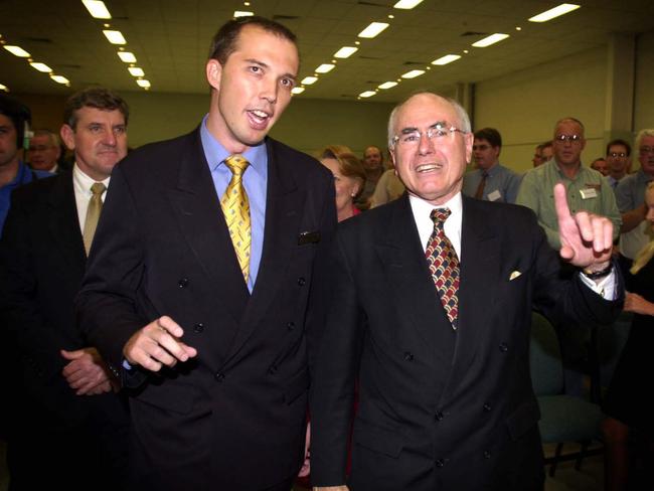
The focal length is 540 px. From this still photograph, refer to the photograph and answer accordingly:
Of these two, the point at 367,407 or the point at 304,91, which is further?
the point at 304,91

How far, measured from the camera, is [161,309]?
1.54m

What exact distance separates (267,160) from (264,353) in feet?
2.08

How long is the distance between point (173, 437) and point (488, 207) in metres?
1.21

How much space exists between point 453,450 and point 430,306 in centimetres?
42

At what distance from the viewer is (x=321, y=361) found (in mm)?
1668

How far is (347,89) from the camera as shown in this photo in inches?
722

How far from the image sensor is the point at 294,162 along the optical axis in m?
1.81

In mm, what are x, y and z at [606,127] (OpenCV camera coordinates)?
(5966, -2526, 11461)

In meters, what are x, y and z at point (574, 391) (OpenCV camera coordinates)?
(1.60, 0.95, 3.48)

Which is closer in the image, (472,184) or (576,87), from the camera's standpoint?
(472,184)

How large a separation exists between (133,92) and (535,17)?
47.9 ft

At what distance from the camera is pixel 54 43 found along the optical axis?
39.7 feet

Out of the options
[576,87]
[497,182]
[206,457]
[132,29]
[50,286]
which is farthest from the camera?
[576,87]

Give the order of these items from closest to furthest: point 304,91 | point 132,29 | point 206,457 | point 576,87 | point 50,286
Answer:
point 206,457 < point 50,286 < point 132,29 < point 576,87 < point 304,91

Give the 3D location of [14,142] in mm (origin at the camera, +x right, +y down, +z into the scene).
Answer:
(-1515, -500, 2602)

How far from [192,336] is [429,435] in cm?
74

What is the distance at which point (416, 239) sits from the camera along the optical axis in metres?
1.69

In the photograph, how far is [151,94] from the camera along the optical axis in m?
19.6

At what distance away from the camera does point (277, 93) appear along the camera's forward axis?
1644 millimetres

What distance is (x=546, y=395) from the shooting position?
3.26 metres

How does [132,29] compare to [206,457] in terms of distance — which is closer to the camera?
[206,457]

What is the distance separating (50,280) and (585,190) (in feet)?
14.5
